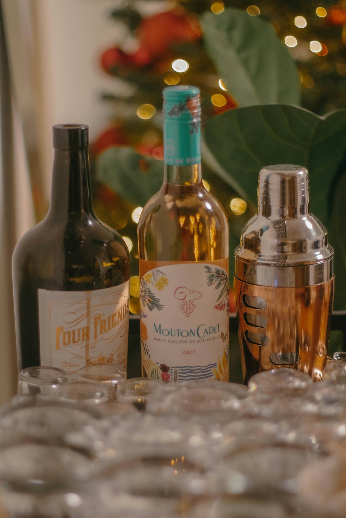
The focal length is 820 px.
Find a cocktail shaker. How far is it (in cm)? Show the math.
Pixel: (284, 279)
Edge pixels: (284, 164), (284, 366)
Size in pixels = 366 - 164 = 202 px
Actual size ≈ 16.8 cm
Distance from the camera = focal length × actual size / size in pixels = 820 × 16.8 / 202 = 68.2 cm
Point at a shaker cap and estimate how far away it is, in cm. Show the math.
Pixel: (284, 233)
Edge pixels: (283, 164), (284, 285)
Size in pixels = √((284 - 283)² + (285 - 164)²) = 121 px
Actual size ≈ 10.0 cm
Distance from the camera = focal length × actual size / size in pixels = 820 × 10.0 / 121 = 67.8 cm
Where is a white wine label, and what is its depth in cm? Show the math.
Pixel: (185, 323)
Edge pixels: (185, 264), (185, 380)
Size in pixels = 380 - 264 = 116 px
Actual size ≈ 9.7 cm
Distance from the camera = focal length × actual size / size in pixels = 820 × 9.7 / 116 = 68.6 cm
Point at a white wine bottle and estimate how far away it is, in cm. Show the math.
Pixel: (183, 258)
Edge pixels: (181, 86), (183, 380)
Size in pixels = √((183 - 181)² + (380 - 86)²) = 294 px
Actual size ≈ 24.8 cm
Distance from the camera = focal length × actual size / size in pixels = 820 × 24.8 / 294 = 69.2 cm
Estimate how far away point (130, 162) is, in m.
0.95
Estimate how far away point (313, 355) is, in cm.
69.4
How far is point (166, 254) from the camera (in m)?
0.71
